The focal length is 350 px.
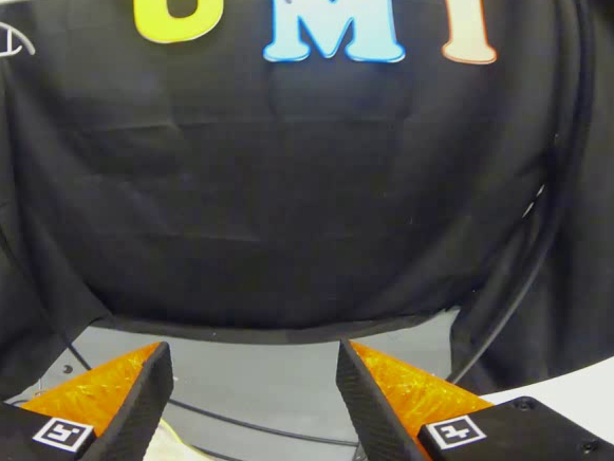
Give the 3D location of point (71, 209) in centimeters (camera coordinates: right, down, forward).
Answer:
(-80.3, -6.8, 95.2)

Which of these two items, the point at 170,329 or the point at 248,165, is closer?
the point at 248,165

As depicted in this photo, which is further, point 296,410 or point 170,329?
point 170,329

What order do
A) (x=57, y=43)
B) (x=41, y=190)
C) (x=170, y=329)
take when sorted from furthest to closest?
(x=170, y=329) → (x=41, y=190) → (x=57, y=43)

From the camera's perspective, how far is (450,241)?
3.690ft

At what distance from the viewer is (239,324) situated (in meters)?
1.29

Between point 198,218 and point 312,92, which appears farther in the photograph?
point 198,218

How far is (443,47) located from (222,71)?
0.62 metres

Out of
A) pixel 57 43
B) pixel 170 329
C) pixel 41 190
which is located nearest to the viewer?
pixel 57 43

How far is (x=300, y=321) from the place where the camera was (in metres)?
1.30

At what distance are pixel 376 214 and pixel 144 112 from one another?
2.531 feet

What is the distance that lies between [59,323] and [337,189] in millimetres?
1213

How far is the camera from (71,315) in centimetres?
110.2

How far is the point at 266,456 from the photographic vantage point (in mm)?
835

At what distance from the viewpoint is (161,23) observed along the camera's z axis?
2.224 ft

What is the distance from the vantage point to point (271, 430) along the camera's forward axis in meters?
0.92

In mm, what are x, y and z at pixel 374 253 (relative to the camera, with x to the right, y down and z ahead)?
(231, 89, 1127)

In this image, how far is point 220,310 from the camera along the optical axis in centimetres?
123.5

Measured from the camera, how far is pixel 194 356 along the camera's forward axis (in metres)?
1.16

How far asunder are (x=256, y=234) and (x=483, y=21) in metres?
1.03

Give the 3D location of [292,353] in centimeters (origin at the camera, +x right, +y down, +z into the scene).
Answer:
(-4.2, 53.8, 122.1)

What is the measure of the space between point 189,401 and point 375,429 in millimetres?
1147

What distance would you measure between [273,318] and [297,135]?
79.4 centimetres
